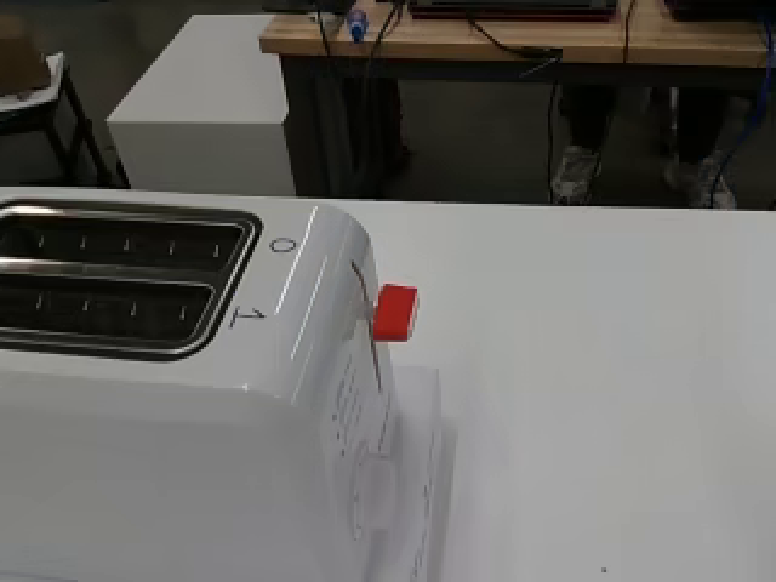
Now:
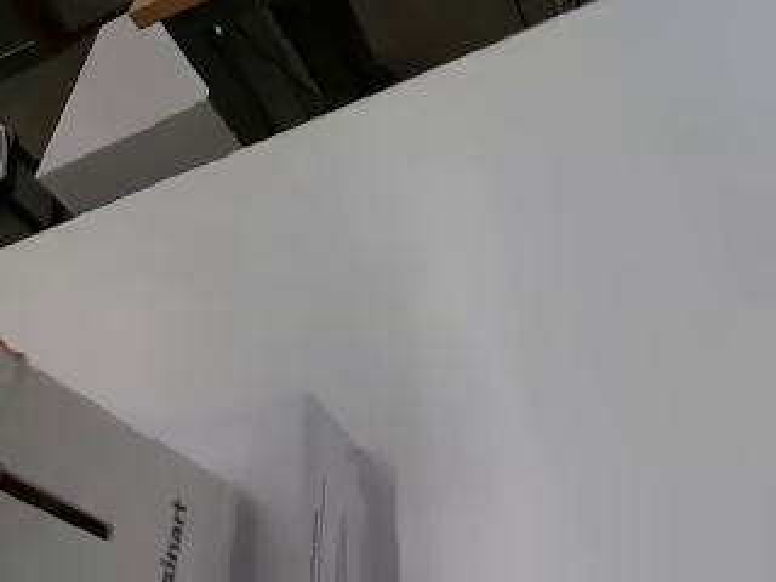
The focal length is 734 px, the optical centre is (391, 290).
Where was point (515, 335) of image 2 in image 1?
[542, 386]
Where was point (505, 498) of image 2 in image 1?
[519, 466]
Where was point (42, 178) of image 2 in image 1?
[111, 124]
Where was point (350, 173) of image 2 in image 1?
[455, 251]
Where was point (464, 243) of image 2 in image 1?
[522, 324]
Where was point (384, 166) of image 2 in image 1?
[479, 257]
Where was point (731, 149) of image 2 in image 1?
[689, 334]
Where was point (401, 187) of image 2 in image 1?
[488, 275]
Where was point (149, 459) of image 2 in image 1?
[387, 366]
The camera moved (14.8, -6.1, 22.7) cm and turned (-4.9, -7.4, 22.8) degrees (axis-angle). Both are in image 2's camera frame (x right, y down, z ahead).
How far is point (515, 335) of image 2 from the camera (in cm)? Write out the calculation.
In image 1: (542, 386)
Lens distortion: small
Corrected for the turn = (542, 386) rotated by (4.9, 7.4, -22.8) degrees = (655, 240)
Parallax in x = 655 − 515 = 140 px
Pixels from centre = 655 − 391 = 264 px
Depth = (focal length × move right − pixels from centre × move ahead) / parallax = (734 × 14.8 − 264 × 22.7) / 140 = (10863.2 − 5992.8) / 140 = 4870.4 / 140 = 34.8 cm
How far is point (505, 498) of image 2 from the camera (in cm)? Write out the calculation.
In image 1: (519, 466)
Lens distortion: small
Corrected for the turn = (519, 466) rotated by (4.9, 7.4, -22.8) degrees = (663, 324)
Parallax in y = 324 − 498 = -174 px
Pixels from centre = 324 − 290 = 34 px
Depth = (focal length × move down − pixels from centre × move ahead) / parallax = (734 × (-6.1) − 34 × 22.7) / (-174) = (-4477.4 − 771.8) / (-174) = -5249.2 / (-174) = 30.2 cm
